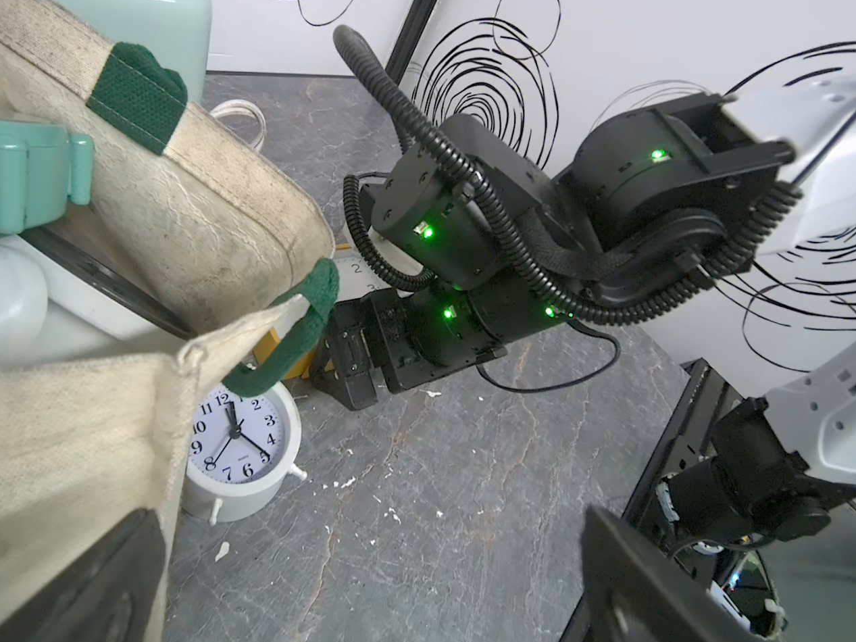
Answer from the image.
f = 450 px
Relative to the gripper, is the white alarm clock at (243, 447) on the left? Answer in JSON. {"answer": true}
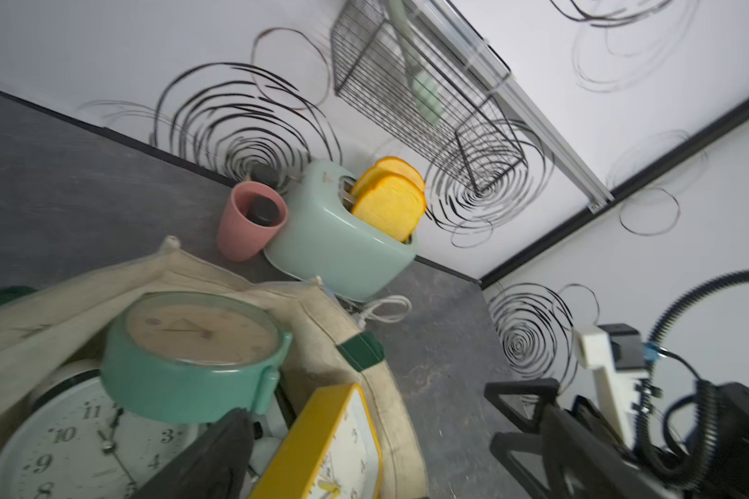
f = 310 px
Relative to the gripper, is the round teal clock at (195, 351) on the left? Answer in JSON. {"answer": true}
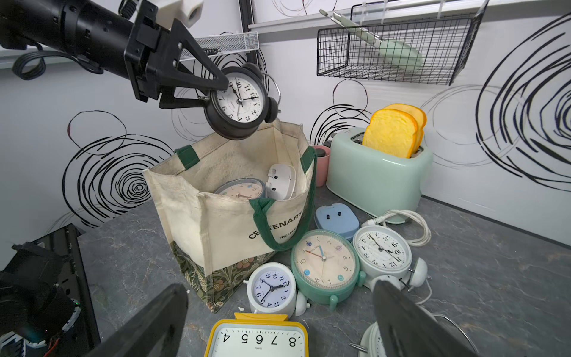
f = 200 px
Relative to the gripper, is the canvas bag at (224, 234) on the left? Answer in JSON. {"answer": true}
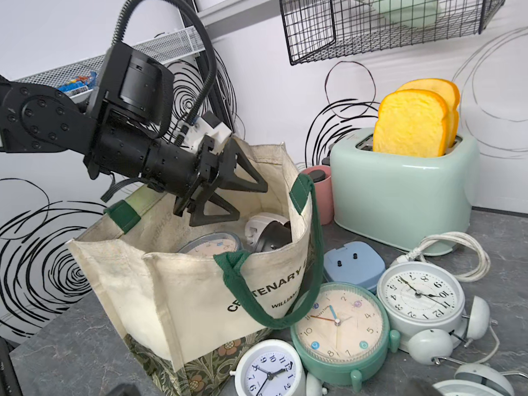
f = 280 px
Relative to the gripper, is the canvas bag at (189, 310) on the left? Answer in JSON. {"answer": true}
